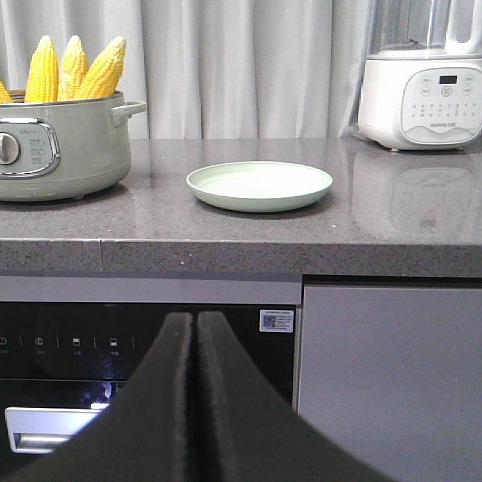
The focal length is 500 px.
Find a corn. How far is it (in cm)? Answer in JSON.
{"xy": [42, 71], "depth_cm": 78.1}
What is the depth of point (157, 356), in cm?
9.4
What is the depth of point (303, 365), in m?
0.602
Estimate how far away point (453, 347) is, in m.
0.576
